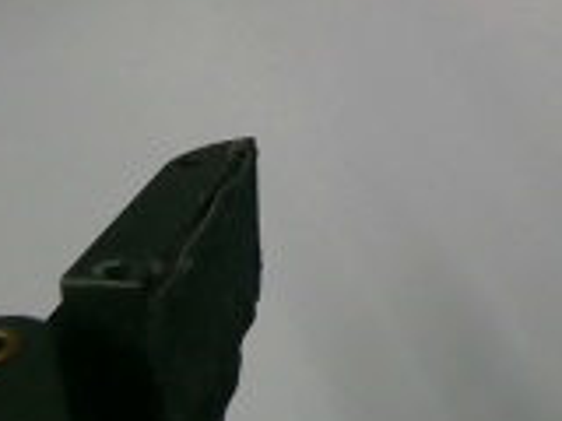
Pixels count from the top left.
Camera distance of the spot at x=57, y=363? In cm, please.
7.2

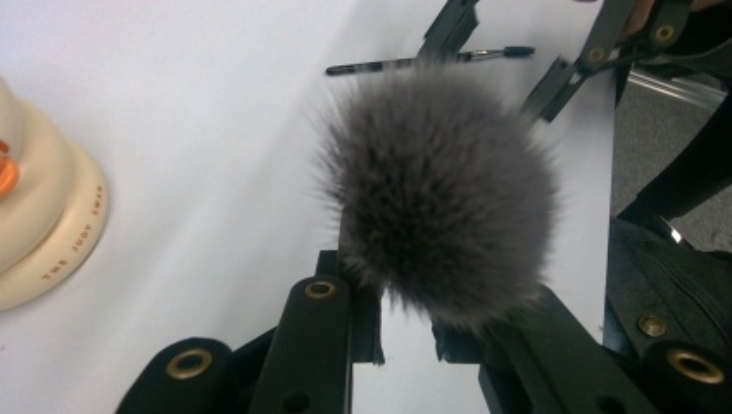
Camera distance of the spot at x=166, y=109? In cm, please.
24.8

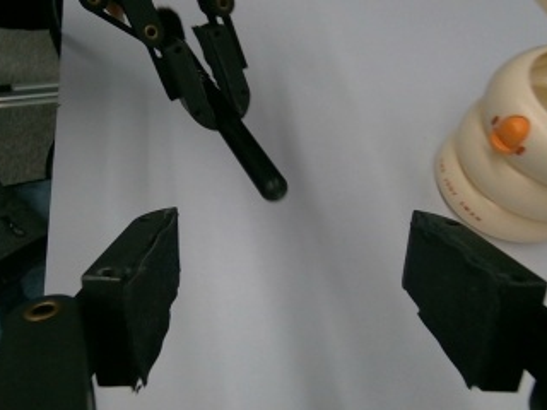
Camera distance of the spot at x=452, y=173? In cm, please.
26.6

